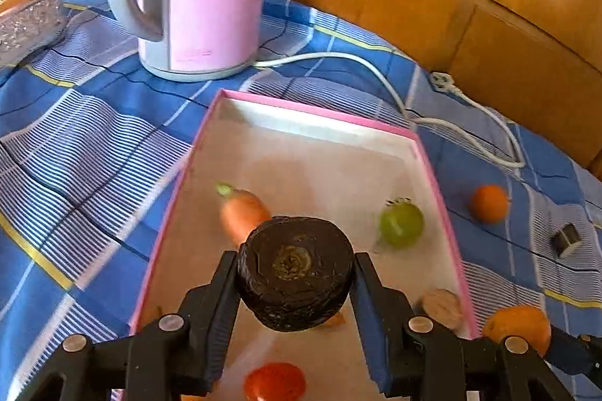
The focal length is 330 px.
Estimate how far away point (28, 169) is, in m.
0.20
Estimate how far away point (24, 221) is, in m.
0.17
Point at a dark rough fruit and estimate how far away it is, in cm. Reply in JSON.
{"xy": [295, 265], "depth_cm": 10.4}
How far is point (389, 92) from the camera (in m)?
0.40
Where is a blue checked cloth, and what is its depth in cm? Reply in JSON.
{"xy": [15, 207], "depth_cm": 17.7}
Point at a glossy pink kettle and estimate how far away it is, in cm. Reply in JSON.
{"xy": [194, 11], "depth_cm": 27.1}
